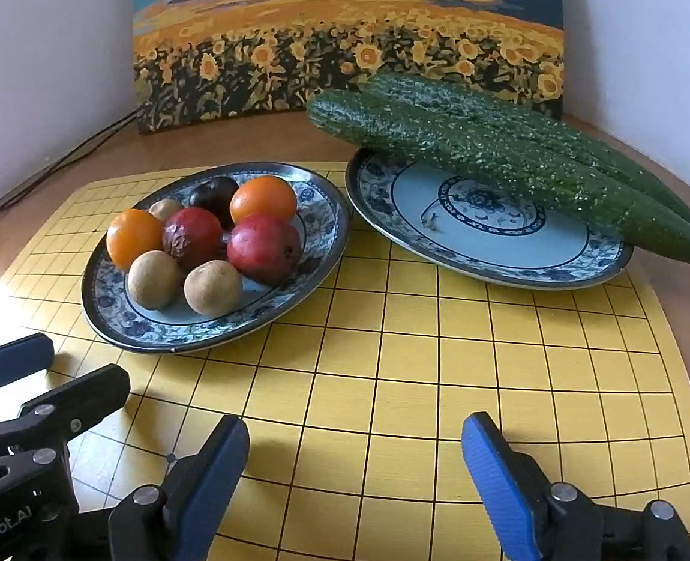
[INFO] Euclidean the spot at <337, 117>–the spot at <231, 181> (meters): 0.07
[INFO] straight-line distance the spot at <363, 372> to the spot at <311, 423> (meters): 0.03
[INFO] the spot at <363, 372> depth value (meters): 0.13
